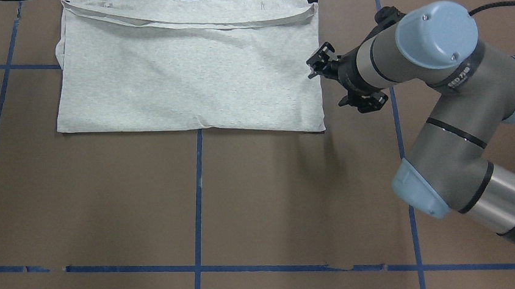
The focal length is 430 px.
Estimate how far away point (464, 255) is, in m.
0.772
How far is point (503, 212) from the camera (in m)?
0.506
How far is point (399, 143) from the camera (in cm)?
84.3
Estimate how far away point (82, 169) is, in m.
0.820
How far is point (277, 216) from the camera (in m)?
0.790
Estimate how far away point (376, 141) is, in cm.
84.8
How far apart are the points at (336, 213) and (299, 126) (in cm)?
18.0
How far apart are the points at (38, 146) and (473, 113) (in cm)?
72.7
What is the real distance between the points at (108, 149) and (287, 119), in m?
0.355
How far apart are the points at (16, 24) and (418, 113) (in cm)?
87.0
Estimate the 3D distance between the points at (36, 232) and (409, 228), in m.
0.683
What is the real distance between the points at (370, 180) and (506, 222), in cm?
31.2
